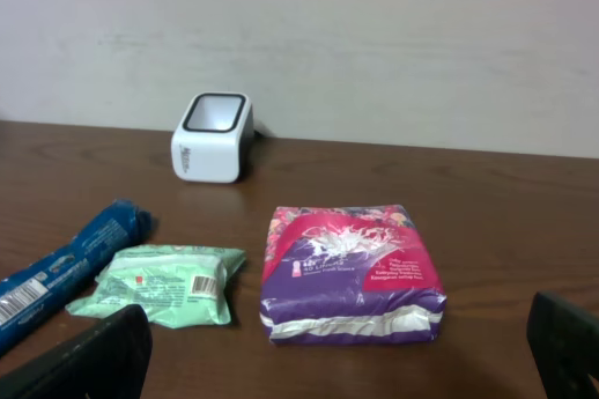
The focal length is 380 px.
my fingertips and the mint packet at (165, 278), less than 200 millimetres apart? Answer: No.
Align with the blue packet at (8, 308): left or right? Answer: Left.
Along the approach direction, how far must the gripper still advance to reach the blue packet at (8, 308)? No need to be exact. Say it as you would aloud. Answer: One hundred forty-three millimetres.
